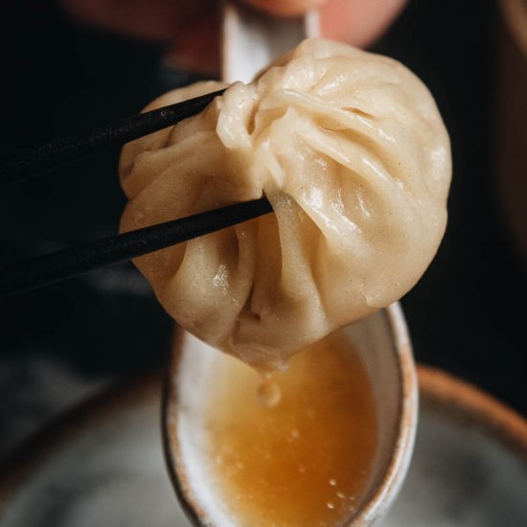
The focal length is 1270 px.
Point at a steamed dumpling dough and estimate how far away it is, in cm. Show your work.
Pixel: (315, 189)
Opposite edges: (160, 301), (430, 97)
Size in the image = sqrt((430 - 160)^2 + (301 - 97)^2) = 338 px
Physical size ≈ 5.0 cm
Depth = focal length * physical size / size in the image = 1270 * 5.0 / 338 = 18.8 cm
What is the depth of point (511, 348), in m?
0.289
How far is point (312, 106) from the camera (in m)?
0.180
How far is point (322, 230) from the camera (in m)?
0.182
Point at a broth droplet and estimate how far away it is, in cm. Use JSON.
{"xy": [268, 393], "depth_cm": 21.8}
